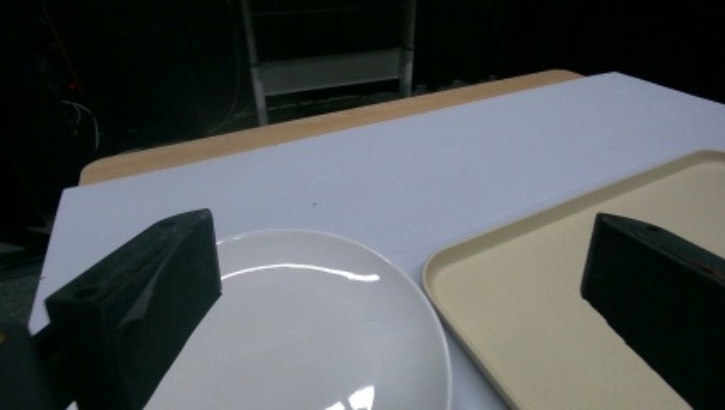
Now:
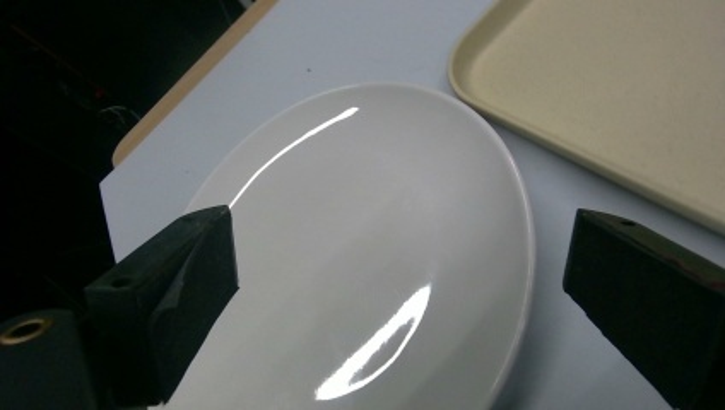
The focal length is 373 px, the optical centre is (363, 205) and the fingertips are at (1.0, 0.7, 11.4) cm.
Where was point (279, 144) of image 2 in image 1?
[267, 259]
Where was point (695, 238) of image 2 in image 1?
out of view
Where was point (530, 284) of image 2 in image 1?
out of view
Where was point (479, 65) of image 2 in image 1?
[444, 274]
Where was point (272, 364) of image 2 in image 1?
out of view
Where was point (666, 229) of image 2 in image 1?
out of view
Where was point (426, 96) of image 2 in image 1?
[402, 279]
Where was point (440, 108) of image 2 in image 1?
[406, 292]
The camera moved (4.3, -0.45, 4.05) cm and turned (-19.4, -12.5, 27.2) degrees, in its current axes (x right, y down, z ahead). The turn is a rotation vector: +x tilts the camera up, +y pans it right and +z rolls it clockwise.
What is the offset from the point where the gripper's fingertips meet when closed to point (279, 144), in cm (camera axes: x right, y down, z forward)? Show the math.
In image 1: (267, 259)
Lens distortion: small
With the camera's turn undone = (267, 259) rotated by (19.4, 12.5, -27.2) degrees = (353, 154)
Shift in x = 353 - 279 = 74 px
Pixels from centre = 353 - 363 = -10 px
Depth = (focal length * move right - pixels from centre * move ahead) / shift = (373 * 4.3 - (-10) * 4.05) / 74 = (1603.9 - (-40.5)) / 74 = 1644.4 / 74 = 22.2 cm
Right of the camera = (x - centre x) * depth / focal length = (279 - 363) * 22.2 / 373 = -5.0 cm
Down from the camera = (y - centre y) * depth / focal length = (144 - 205) * 22.2 / 373 = -3.6 cm
From the fingertips = (right, down, depth) - fingertips = (-5.0, -3.6, 22.2) - (1.0, 0.7, 11.4) = (-6.0, -4.3, 10.8) cm
Between the fingers? no
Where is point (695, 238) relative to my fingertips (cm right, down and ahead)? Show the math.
In image 1: out of view, so can't triangulate
Depth by eye ~ 11.9 cm
Right of the camera = (x - centre x) * depth / focal length = (695 - 363) * 11.9 / 373 = 10.6 cm
Down from the camera = (y - centre y) * depth / focal length = (238 - 205) * 11.9 / 373 = 1.1 cm
From the fingertips = (right, down, depth) - fingertips = (10.6, 1.1, 11.9) - (1.0, 0.7, 11.4) = (9.6, 0.4, 0.5) cm
Between the fingers? no
